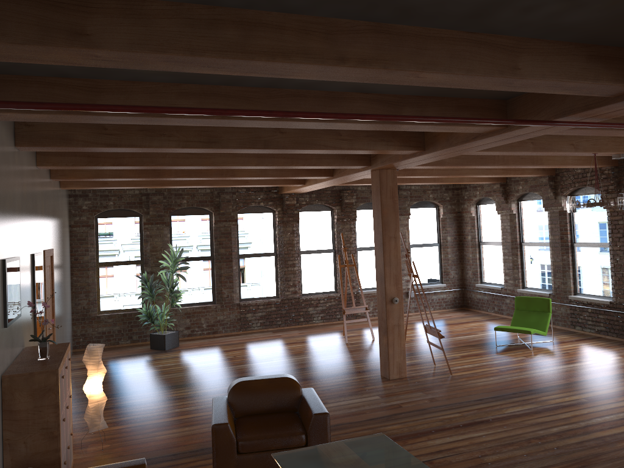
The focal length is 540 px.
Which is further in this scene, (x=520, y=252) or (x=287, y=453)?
(x=520, y=252)

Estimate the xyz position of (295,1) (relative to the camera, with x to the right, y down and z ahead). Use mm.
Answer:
(-85, -1052, 2737)

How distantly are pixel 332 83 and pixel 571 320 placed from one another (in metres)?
8.73

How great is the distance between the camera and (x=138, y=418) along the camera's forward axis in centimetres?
664

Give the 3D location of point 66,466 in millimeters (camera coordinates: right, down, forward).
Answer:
(-2137, 2243, 4704)

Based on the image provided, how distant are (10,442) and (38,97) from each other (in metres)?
2.64

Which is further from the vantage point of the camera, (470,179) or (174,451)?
(470,179)

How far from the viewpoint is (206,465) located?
522 centimetres

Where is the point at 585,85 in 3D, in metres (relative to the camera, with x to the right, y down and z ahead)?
(1.84, -0.84, 3.64)

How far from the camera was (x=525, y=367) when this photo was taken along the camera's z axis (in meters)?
8.18

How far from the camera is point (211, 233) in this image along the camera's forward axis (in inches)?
474

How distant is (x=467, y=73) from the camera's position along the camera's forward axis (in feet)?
10.7

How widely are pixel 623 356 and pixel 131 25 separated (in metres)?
8.98

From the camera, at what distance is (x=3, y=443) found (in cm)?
414

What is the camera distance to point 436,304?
13751 millimetres

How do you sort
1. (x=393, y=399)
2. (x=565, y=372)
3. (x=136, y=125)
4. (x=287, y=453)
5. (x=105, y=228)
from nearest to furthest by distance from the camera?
(x=287, y=453) < (x=136, y=125) < (x=393, y=399) < (x=565, y=372) < (x=105, y=228)

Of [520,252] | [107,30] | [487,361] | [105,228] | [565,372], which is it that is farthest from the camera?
[520,252]

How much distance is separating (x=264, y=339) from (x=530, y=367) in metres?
5.29

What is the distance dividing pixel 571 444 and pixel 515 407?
112 cm

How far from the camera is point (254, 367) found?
8.90 meters

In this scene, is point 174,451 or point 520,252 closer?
point 174,451

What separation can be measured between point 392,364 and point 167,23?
6.39m

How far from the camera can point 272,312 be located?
1226cm
